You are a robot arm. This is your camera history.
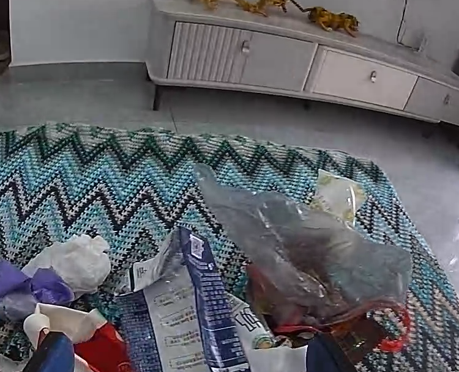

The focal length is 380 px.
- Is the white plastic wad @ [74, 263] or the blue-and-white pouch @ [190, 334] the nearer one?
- the blue-and-white pouch
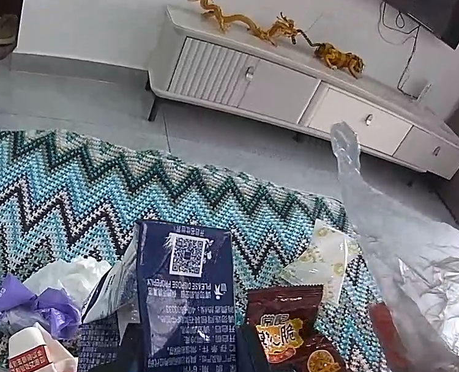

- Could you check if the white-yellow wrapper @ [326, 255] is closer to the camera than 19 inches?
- yep
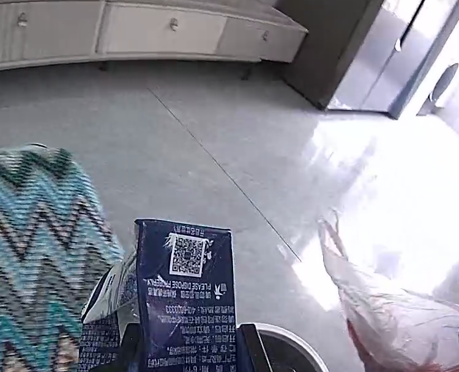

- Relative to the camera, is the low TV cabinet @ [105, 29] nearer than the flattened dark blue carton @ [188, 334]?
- nope
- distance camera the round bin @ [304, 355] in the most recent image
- 22.2 inches
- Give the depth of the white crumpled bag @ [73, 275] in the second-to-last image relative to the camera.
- 9.8 inches
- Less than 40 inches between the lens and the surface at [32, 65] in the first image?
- nope
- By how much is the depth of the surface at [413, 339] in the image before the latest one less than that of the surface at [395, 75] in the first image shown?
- 58.1 inches
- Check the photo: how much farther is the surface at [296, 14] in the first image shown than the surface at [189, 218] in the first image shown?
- 47.6 inches
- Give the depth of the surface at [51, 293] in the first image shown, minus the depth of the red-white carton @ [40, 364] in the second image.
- 1.5 inches
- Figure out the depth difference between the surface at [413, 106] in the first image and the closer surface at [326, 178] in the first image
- 53.9 inches
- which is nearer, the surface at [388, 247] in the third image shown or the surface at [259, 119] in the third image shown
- the surface at [388, 247] in the third image shown
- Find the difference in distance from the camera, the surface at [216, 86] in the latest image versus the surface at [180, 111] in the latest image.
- 11.8 inches
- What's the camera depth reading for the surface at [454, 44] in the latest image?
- 93.3 inches
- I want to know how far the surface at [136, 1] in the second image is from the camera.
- 54.0 inches
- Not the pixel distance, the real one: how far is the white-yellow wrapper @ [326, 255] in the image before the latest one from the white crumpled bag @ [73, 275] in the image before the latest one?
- 9.7 inches
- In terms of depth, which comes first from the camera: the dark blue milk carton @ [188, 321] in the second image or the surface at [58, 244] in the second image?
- the dark blue milk carton @ [188, 321] in the second image
